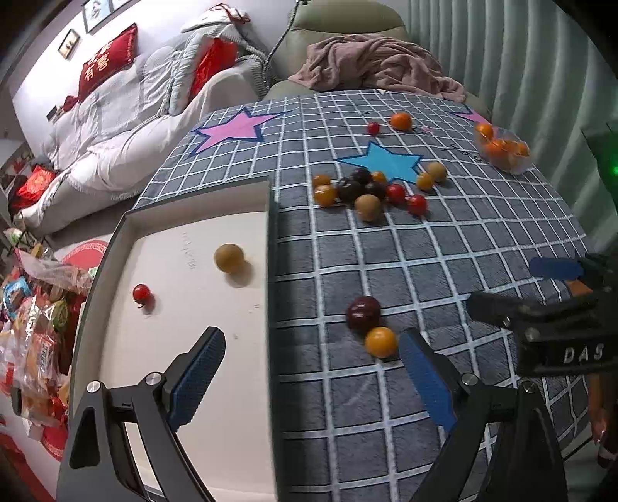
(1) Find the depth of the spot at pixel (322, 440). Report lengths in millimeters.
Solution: 127mm
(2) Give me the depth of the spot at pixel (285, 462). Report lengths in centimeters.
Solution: 11.8cm
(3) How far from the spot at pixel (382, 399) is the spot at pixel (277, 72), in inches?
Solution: 64.3in
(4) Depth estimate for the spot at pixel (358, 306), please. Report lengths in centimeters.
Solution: 16.1cm
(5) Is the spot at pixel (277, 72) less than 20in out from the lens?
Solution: nope
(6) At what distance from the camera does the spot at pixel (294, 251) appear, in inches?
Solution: 8.6in
